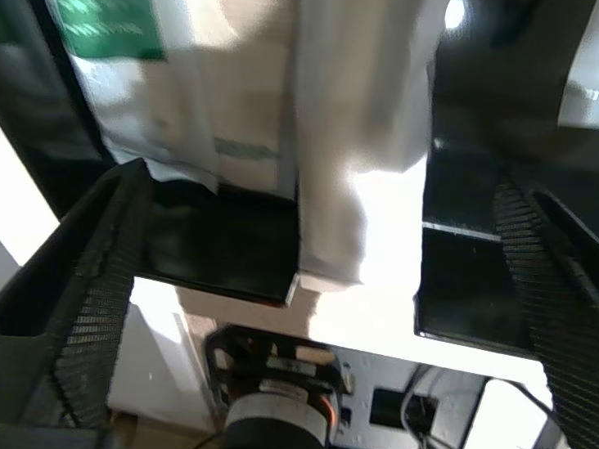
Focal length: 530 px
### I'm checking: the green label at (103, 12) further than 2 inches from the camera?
Yep.

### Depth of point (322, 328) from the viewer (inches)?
12.1 inches.

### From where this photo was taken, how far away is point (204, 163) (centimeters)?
18.4 centimeters.

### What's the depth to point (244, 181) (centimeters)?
18.9 centimeters.

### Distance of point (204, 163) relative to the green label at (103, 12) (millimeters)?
64 millimeters.

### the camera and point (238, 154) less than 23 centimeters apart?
Yep.

